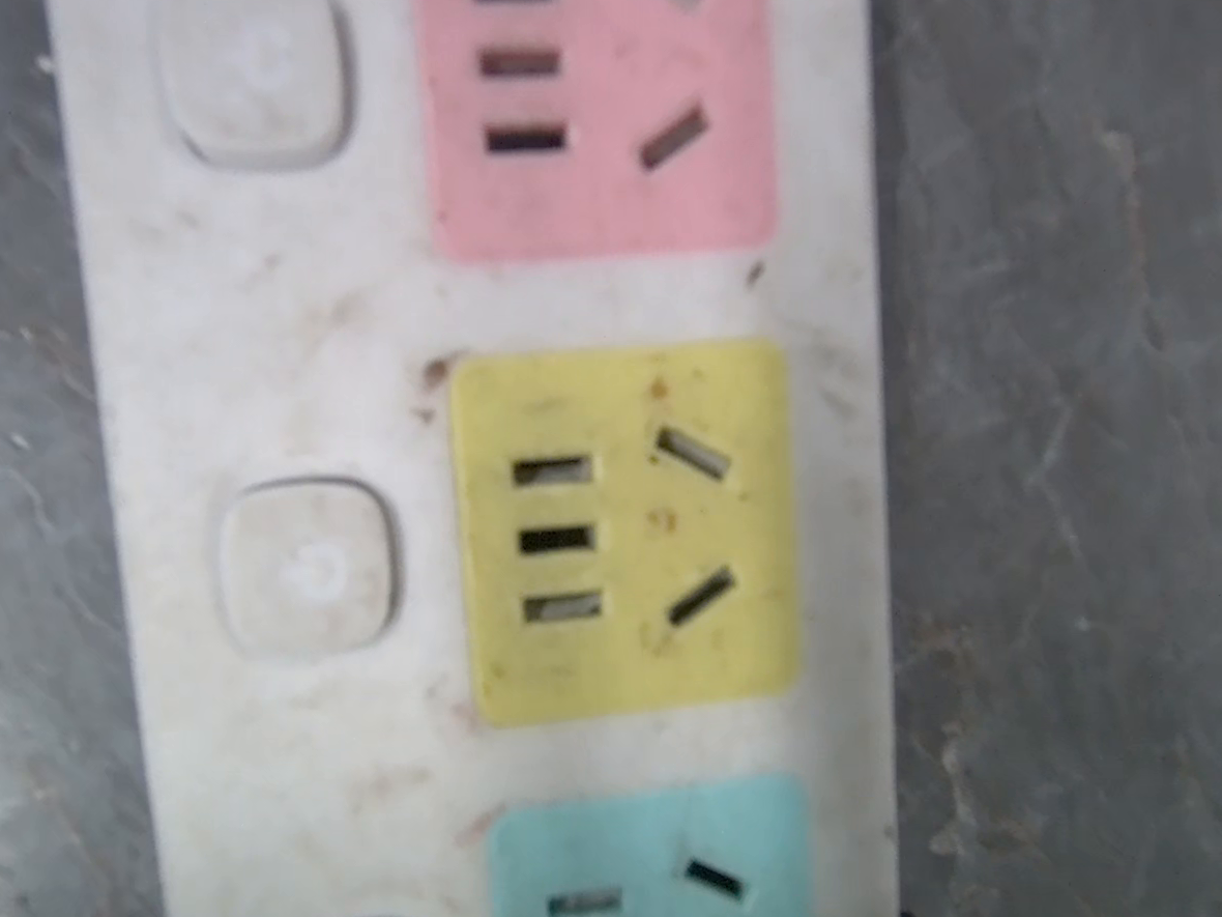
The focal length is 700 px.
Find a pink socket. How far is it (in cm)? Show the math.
Pixel: (593, 45)
Opposite edges: (425, 100), (771, 83)
Apparent span = √((771 − 425)² + (100 − 83)²) = 346 px
Real span ≈ 3.4 cm
Depth = focal length × real span ÷ apparent span = 700 × 3.4 ÷ 346 = 6.9 cm
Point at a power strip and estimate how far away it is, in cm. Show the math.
Pixel: (476, 182)
Opposite edges: (121, 568), (884, 540)
Apparent span = √((884 − 121)² + (568 − 540)²) = 764 px
Real span ≈ 7.5 cm
Depth = focal length × real span ÷ apparent span = 700 × 7.5 ÷ 764 = 6.9 cm
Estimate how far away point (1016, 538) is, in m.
0.115
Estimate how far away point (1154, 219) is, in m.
0.115
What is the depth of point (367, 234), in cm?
6.5
